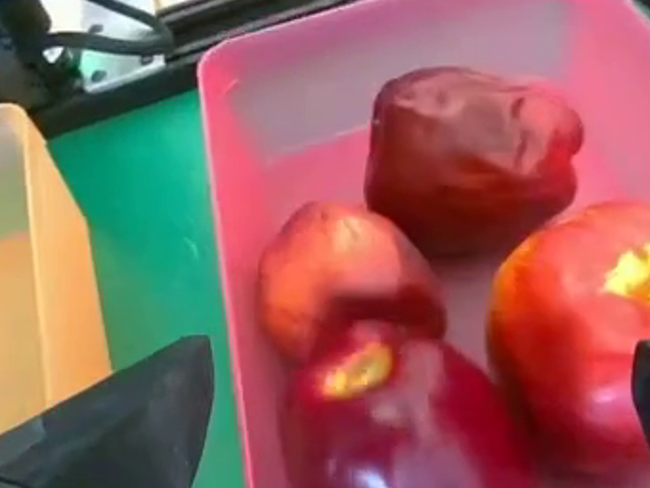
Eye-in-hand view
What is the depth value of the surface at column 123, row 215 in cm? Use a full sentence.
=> The camera sees the surface at column 123, row 215 at a depth of 33.8 centimeters.
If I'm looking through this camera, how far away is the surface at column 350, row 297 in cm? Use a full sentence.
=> The z-distance from the camera to the surface at column 350, row 297 is 19.8 centimeters.
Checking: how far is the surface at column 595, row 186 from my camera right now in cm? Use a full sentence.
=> The distance between the lens and the surface at column 595, row 186 is 28.0 centimeters.
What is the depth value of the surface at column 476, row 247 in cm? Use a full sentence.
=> From the look of it, the surface at column 476, row 247 is 25.3 centimeters from the camera.
